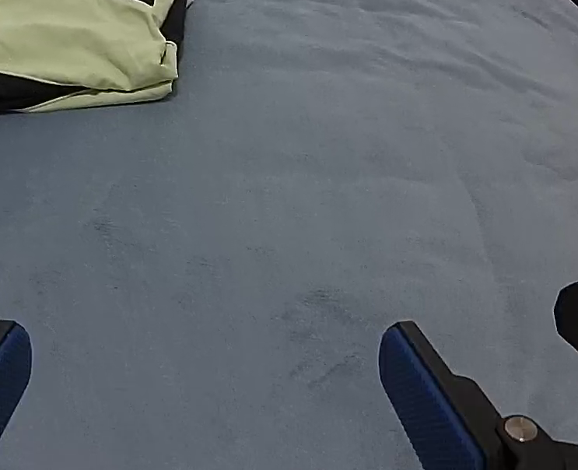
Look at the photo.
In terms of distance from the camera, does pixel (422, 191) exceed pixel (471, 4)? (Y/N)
N
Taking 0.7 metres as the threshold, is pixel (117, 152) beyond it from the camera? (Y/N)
N
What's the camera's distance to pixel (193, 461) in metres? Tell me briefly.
From the lens, pixel (193, 461) is about 0.252 metres away.
